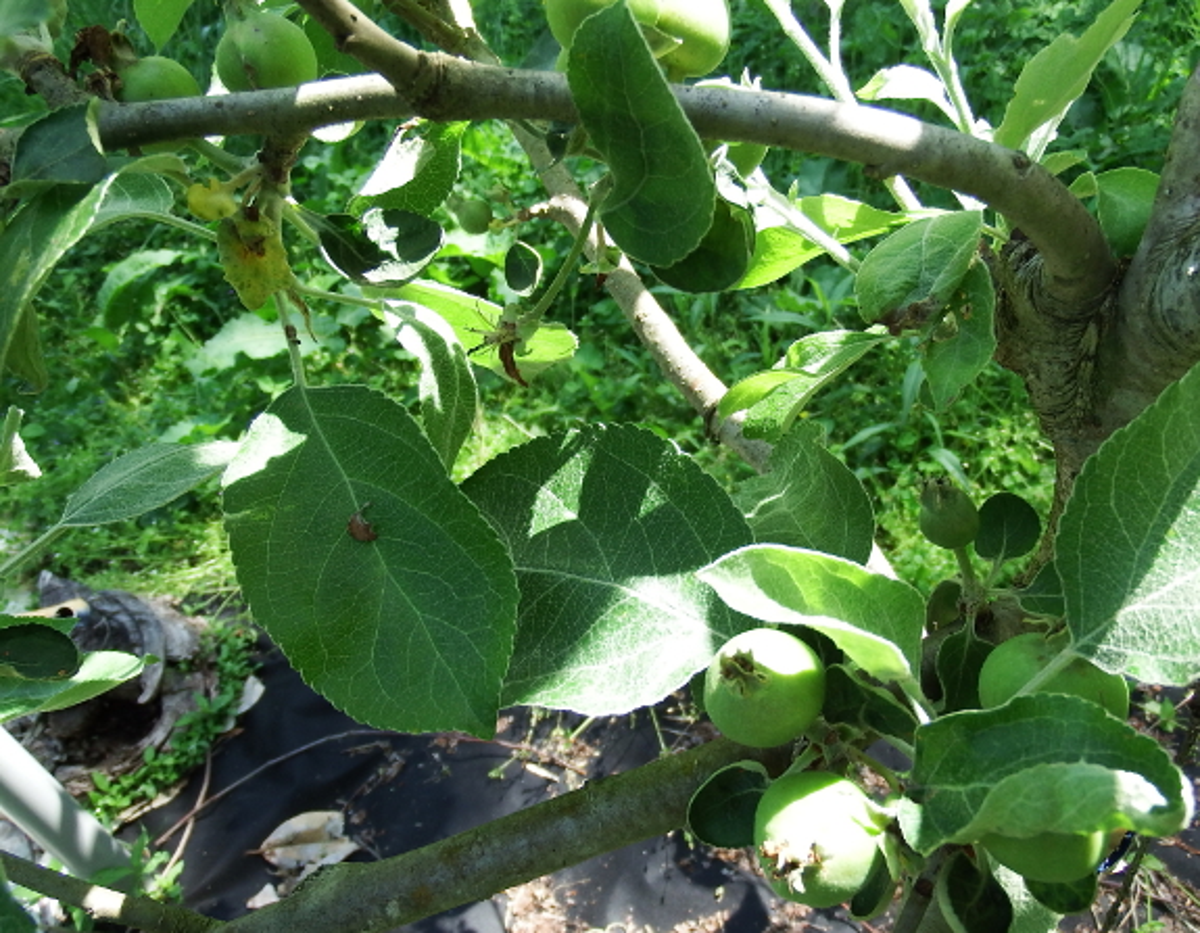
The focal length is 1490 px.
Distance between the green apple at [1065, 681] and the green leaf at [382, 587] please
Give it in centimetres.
Roughly 16.8 cm in a straight line.
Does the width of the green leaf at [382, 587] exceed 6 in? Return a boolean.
false
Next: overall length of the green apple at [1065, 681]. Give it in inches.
Roughly 1.4 in at its longest.
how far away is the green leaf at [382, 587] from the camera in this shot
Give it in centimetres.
The camera is 37.8 cm from the green leaf at [382, 587].
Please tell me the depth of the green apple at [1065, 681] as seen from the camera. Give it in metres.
Maybe 0.347 m.
